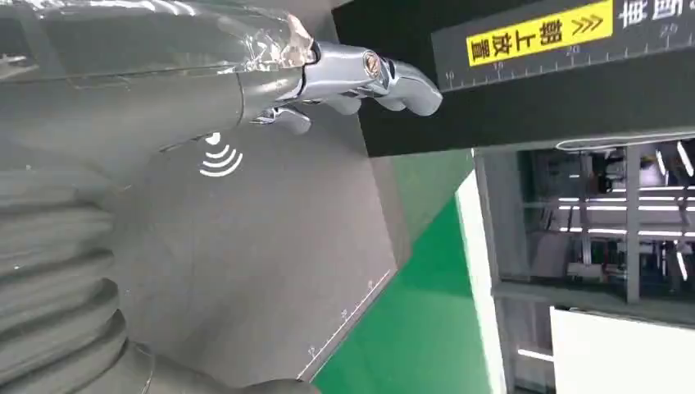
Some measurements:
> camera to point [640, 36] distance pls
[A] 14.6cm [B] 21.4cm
B
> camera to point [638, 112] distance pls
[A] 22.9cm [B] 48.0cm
A
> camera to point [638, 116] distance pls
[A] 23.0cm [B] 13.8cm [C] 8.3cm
A
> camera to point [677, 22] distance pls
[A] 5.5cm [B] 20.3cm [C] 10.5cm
B
